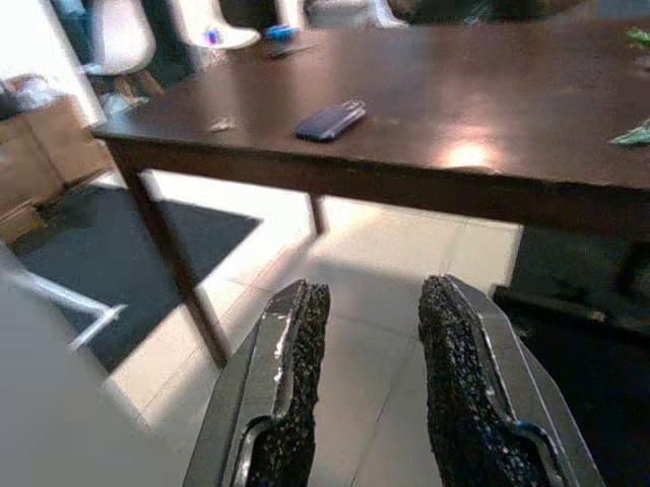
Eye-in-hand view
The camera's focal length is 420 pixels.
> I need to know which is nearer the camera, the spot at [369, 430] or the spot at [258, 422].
the spot at [258, 422]
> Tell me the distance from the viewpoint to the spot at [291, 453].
about 70 millimeters
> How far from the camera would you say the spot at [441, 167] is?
about 469 millimeters
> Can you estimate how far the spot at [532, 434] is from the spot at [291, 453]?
about 39 millimeters
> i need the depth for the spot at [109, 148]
about 783 millimeters
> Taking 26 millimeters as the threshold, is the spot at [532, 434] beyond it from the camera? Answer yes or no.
yes
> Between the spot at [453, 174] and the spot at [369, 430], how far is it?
about 666 millimeters
